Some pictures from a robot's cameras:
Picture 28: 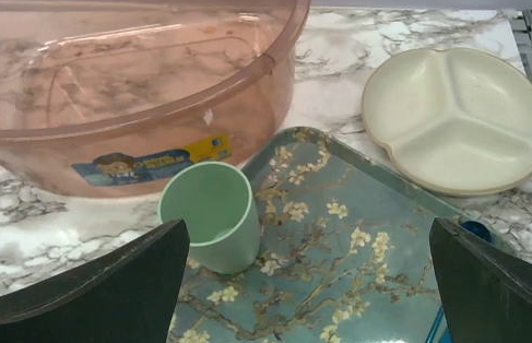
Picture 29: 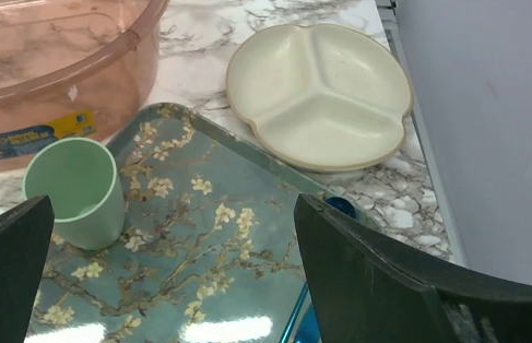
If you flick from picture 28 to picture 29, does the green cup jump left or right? left
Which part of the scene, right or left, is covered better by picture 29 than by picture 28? right
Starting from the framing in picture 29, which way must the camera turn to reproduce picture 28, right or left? left
